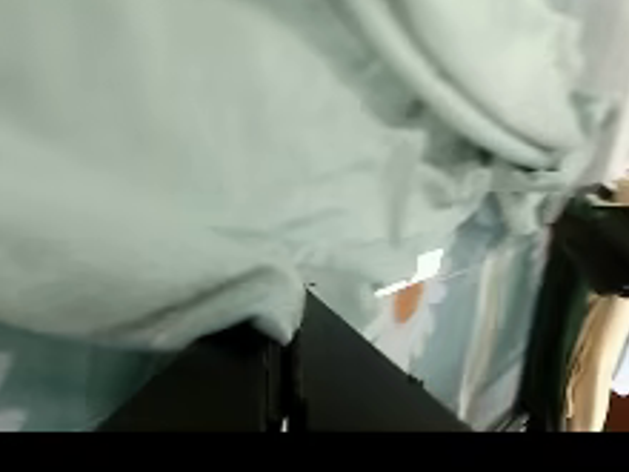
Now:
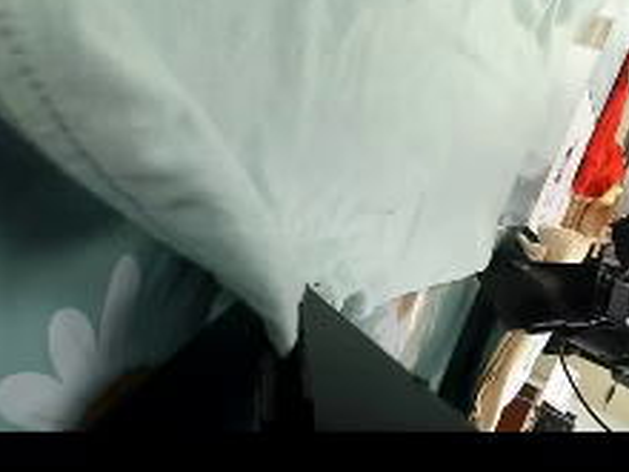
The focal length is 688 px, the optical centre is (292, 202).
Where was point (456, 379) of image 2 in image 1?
[536, 374]
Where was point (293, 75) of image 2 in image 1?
out of view
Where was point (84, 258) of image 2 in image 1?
out of view
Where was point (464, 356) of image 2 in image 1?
[542, 346]
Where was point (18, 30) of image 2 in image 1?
out of view
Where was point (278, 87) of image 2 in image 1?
out of view
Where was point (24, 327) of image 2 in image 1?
out of view
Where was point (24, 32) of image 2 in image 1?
out of view
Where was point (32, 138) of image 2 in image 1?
out of view
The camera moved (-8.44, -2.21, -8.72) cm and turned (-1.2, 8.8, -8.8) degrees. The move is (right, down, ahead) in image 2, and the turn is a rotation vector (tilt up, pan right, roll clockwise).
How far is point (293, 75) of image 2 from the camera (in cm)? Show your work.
Match in image 1: out of view, so can't triangulate
Depth by eye ≈ 23.2 cm
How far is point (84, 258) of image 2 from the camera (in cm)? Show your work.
Match in image 1: out of view, so can't triangulate
Depth by eye ≈ 18.0 cm
